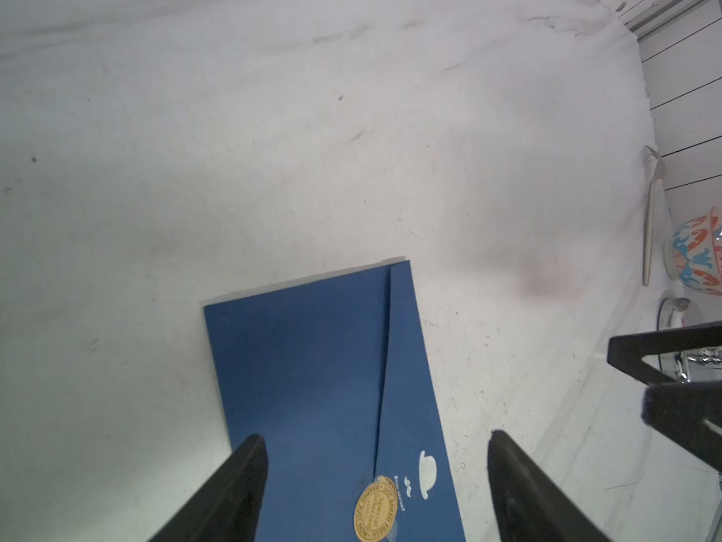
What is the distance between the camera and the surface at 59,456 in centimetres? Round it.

Roughly 10 cm

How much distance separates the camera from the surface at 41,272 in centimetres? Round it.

Roughly 10 cm

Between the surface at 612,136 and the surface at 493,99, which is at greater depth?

The surface at 612,136

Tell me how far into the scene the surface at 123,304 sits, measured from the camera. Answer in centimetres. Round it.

Roughly 11 cm

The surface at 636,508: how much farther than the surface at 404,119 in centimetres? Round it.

Roughly 11 cm

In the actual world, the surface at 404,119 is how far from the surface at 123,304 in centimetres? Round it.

Roughly 18 cm

